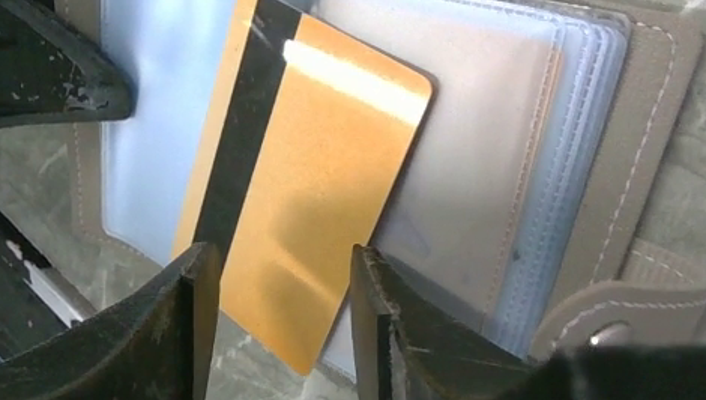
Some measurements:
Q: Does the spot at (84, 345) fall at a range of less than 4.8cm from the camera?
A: No
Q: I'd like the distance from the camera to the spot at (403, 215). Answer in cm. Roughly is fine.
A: It's 15cm away.
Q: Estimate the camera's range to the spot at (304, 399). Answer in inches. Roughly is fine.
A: 7in, roughly.
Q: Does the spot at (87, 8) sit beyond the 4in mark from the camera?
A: Yes
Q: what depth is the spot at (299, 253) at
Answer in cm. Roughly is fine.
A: Depth: 17cm.
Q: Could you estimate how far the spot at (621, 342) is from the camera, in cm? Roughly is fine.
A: About 13cm.
